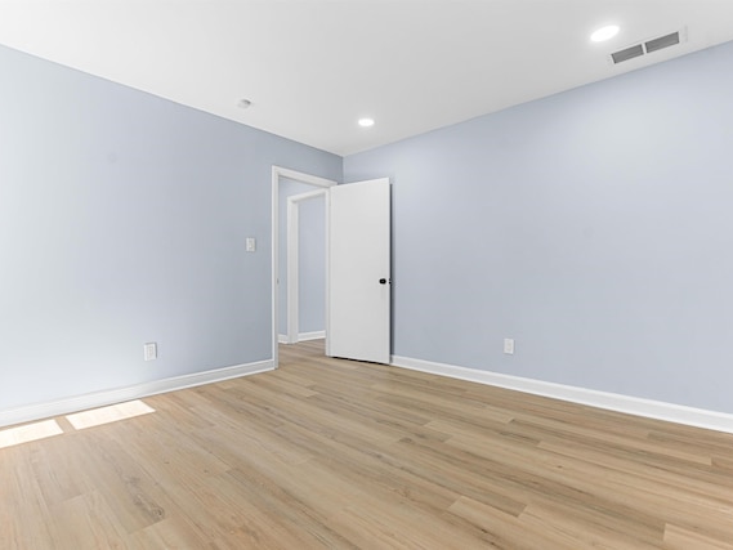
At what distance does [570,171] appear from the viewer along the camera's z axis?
3.00 metres

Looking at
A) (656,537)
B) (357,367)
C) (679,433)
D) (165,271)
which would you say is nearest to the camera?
(656,537)

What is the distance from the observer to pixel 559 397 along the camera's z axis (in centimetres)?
300

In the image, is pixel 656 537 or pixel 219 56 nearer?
pixel 656 537

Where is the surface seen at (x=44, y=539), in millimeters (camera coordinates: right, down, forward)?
(-1222, 1001, 1358)

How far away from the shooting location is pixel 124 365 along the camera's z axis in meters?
2.85

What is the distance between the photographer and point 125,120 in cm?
287

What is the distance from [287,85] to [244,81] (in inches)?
13.2

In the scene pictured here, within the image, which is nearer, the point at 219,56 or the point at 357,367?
the point at 219,56

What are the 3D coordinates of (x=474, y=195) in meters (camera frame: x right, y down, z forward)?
(1.04, -0.77, 3.55)

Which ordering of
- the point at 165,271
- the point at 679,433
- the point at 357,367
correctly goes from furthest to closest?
the point at 357,367 → the point at 165,271 → the point at 679,433

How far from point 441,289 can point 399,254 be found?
64cm

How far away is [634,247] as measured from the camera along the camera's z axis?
8.92 ft

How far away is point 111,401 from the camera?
2764mm

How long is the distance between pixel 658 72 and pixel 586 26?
837 mm

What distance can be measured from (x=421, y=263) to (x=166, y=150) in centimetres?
263

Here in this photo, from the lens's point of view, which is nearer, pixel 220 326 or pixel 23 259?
pixel 23 259

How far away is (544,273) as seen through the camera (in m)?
3.13

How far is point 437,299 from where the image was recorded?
3.81 m

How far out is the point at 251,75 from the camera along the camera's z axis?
2.74 metres

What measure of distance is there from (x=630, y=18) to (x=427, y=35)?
117 cm

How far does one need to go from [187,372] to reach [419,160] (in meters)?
3.12

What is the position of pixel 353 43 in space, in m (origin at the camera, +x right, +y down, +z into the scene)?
(-0.09, -1.50, 2.36)
